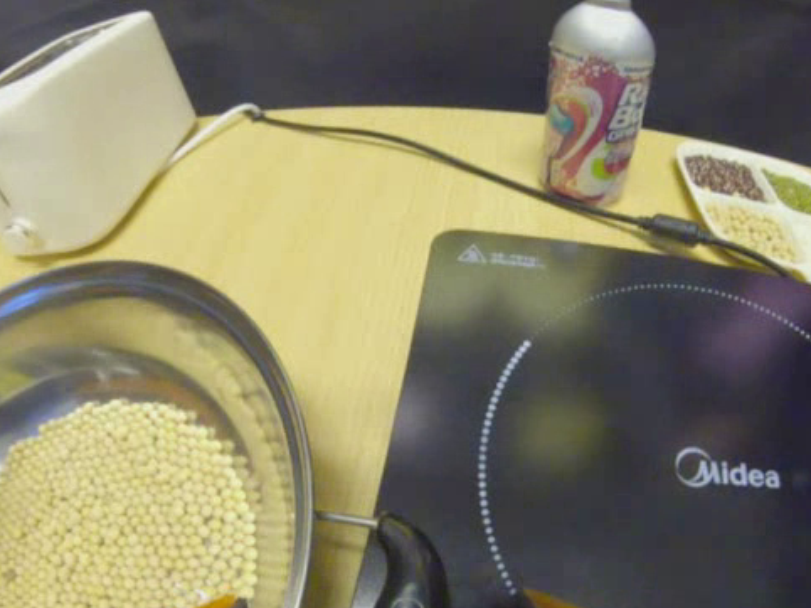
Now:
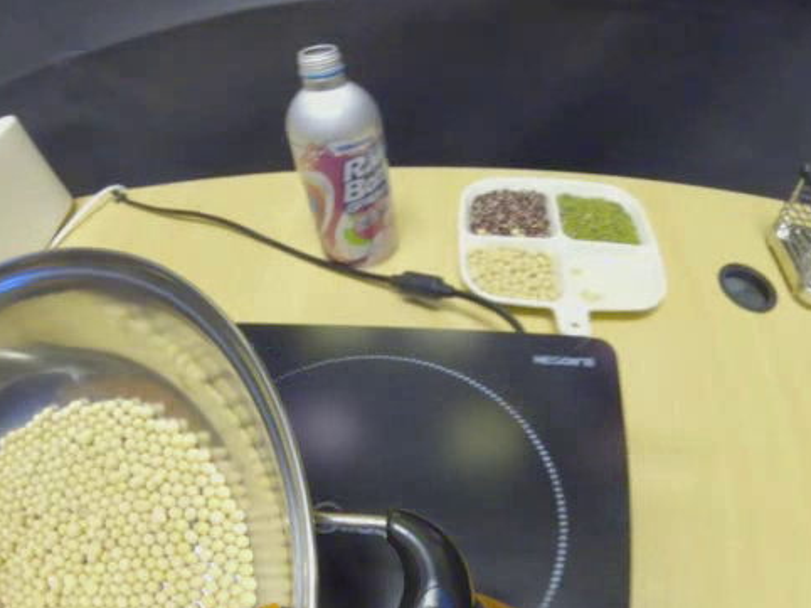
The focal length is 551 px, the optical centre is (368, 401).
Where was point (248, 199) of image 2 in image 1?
[428, 127]
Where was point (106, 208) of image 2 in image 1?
[239, 127]
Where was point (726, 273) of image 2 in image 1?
out of view
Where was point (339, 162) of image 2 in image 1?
[620, 83]
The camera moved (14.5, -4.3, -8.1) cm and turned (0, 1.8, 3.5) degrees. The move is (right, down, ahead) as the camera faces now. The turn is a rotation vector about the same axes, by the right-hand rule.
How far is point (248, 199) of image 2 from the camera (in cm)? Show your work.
In image 1: (428, 127)
Lens distortion: too large to triangulate
Depth ≈ 51.9 cm
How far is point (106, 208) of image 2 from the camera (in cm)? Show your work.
In image 1: (239, 127)
Lens distortion: too large to triangulate
Depth ≈ 56.3 cm
